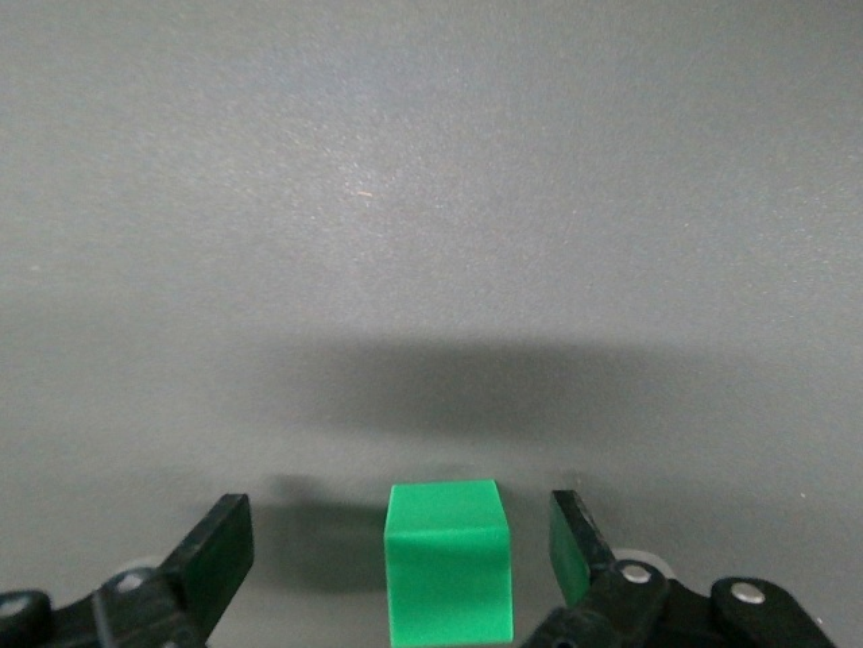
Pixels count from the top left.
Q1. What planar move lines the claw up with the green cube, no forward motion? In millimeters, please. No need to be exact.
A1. right: 14 mm / down: 1 mm

